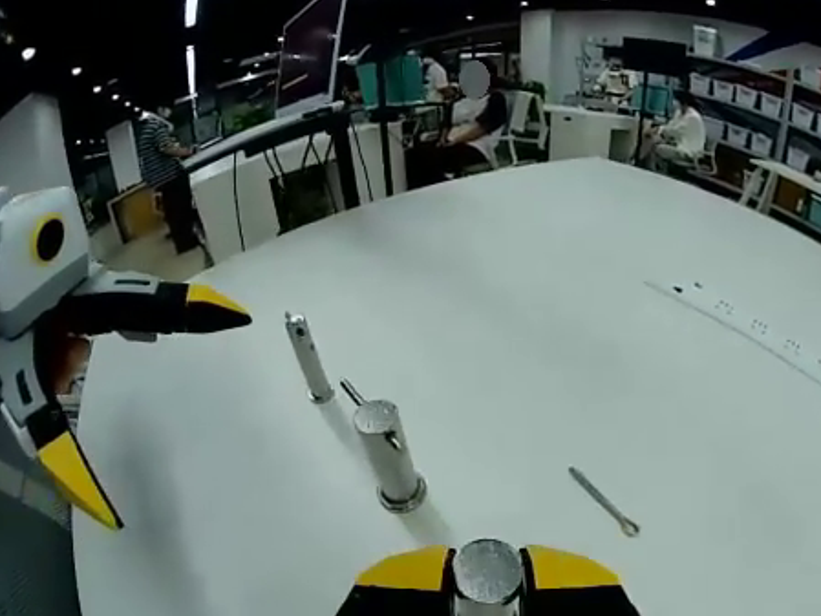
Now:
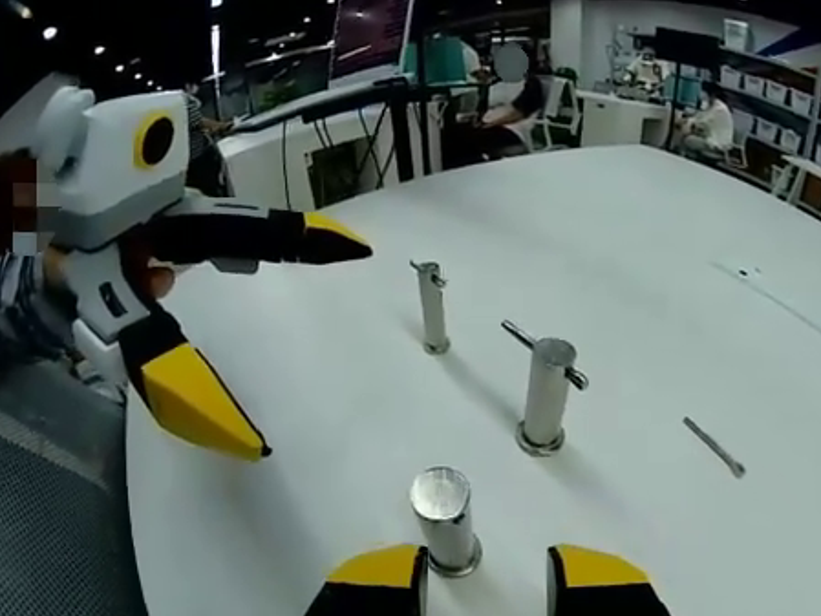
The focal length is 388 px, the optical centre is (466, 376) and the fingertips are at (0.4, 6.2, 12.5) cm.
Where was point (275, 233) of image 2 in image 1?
[163, 306]
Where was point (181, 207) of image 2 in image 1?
[85, 287]
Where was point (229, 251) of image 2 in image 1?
[127, 325]
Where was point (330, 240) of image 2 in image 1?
[211, 311]
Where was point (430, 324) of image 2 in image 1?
[309, 375]
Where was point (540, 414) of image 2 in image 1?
[385, 472]
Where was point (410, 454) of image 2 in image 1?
[283, 506]
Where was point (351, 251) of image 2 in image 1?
[232, 320]
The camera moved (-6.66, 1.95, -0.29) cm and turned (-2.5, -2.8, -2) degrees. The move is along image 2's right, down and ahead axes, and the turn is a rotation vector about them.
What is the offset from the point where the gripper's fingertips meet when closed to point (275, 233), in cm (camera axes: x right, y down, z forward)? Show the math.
Same point in image 1: (163, 306)
Lens distortion: too large to triangulate
Estimated depth: about 18.8 cm
Right of the camera: about -10.7 cm
Down from the camera: about -8.1 cm
Offset = (right, down, depth) - fingertips = (-10.7, -8.1, 18.8) - (0.4, 6.2, 12.5) = (-11.1, -14.3, 6.3) cm
Is that point where the fingertips would close? no
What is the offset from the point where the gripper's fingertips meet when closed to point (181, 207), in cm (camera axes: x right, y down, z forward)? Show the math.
Same point in image 1: (85, 287)
Lens distortion: too large to triangulate
Estimated depth: about 14.6 cm
Right of the camera: about -14.7 cm
Down from the camera: about -8.8 cm
Offset = (right, down, depth) - fingertips = (-14.7, -8.8, 14.6) - (0.4, 6.2, 12.5) = (-15.1, -15.0, 2.1) cm
Is that point where the fingertips would close? no
